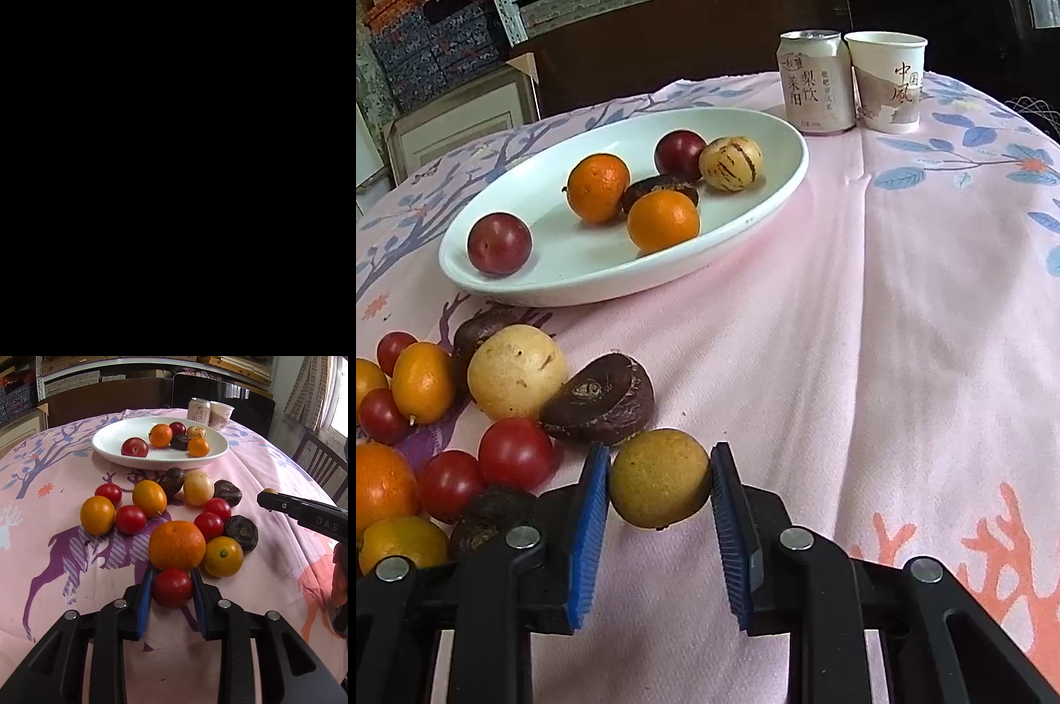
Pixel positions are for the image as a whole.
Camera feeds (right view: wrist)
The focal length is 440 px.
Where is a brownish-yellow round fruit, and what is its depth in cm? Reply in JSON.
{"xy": [659, 478], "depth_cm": 10.6}
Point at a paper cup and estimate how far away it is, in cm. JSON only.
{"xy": [887, 82], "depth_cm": 26.9}
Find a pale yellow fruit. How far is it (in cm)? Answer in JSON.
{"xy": [517, 371], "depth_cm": 16.6}
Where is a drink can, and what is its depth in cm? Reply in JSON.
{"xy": [815, 83], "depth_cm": 29.5}
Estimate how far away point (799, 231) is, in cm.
23.4
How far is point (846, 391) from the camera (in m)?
0.15
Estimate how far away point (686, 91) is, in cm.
50.9
